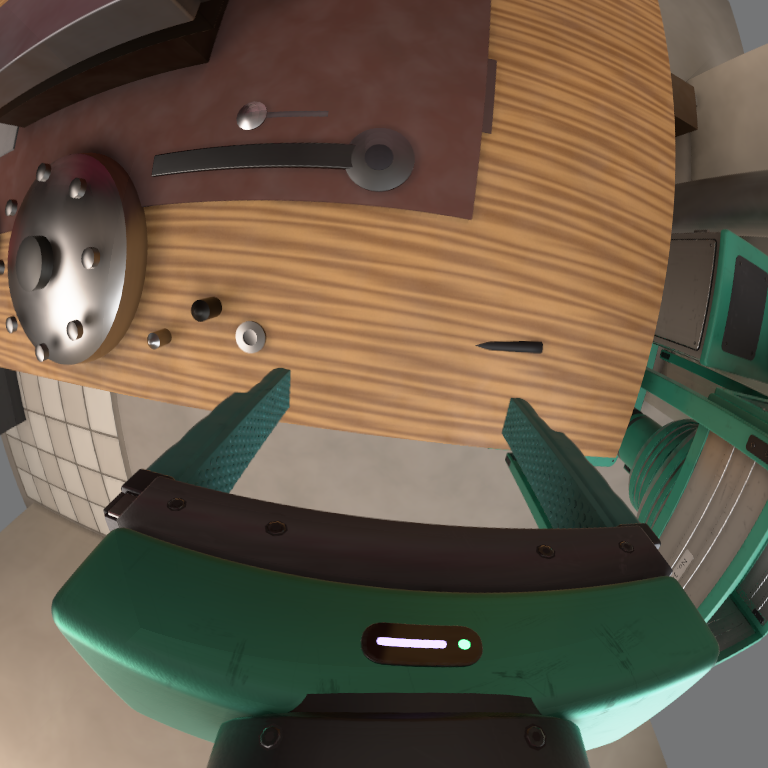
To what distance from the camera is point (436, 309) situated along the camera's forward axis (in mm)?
364

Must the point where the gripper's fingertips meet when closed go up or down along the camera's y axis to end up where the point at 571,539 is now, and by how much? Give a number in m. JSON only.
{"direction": "down", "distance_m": 0.026}

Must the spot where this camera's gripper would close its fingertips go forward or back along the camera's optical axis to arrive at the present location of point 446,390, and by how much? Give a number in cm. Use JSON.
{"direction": "forward", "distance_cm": 18.5}

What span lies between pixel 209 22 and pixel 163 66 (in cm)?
24.3

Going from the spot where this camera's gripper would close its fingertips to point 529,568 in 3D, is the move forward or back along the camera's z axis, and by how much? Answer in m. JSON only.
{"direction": "back", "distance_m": 0.144}

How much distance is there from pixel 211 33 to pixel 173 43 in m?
0.06

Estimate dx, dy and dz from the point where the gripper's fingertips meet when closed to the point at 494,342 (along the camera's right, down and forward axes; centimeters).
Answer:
(10.9, -5.5, 16.4)

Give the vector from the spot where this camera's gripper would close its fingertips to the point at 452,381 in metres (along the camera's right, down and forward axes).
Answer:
(0.066, -0.013, 0.181)

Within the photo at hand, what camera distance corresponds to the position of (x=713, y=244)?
13.34 inches

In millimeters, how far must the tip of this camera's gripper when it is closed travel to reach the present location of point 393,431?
208

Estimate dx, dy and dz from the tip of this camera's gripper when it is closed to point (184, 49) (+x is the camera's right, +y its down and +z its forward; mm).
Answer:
(-227, -377, 20)

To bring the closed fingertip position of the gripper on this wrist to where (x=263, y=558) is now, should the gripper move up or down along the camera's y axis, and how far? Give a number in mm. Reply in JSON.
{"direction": "down", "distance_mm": 22}

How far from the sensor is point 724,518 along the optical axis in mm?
266

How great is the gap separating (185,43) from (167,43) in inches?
0.82

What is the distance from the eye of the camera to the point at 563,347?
37.1 cm

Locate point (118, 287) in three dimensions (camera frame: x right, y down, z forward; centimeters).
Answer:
(-30.6, -11.1, 32.7)

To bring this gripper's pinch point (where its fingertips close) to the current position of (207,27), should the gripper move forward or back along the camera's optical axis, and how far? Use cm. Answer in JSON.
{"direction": "back", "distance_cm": 7.6}

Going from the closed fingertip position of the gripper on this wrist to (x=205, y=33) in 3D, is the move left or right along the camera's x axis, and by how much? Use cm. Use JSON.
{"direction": "left", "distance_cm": 21.3}

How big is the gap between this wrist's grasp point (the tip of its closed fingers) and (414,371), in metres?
0.18

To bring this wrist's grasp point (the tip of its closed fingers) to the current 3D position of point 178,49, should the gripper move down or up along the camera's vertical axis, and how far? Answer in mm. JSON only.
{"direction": "up", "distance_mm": 376}
